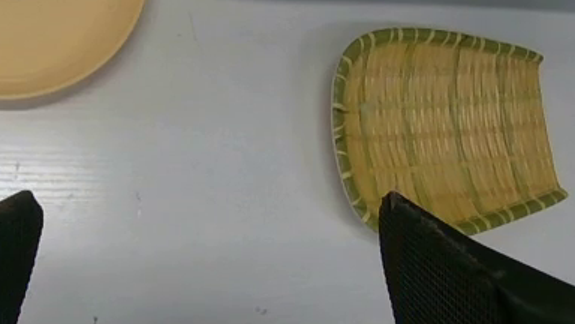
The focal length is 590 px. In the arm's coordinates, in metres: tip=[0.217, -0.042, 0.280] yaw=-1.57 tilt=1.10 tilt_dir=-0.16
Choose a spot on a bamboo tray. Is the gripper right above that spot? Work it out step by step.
Bamboo tray: pixel (436, 108)
Where the gripper would land: (104, 231)
Error right in the image ≈ 0.266 m
Error up in the image ≈ 0.103 m
Image right, in the arm's axes = (cos(yaw), sin(yaw)) = (cos(-1.57), sin(-1.57)) = (0.001, -1.000)
Image up, in the arm's axes = (-sin(yaw), cos(yaw)) = (1.000, 0.001)
Move = error right × image right + error up × image up = 0.266 × (0.001, -1.000) + 0.103 × (1.000, 0.001) = (0.103, -0.266) m
Target = tip + move = (0.217, -0.042) + (0.103, -0.266) = (0.320, -0.308) m
Distance to move = √(0.103² + (-0.266)²) = 0.285 m
Lined up (within 0.02 m)? 0.285 ≥ 0.02, so no
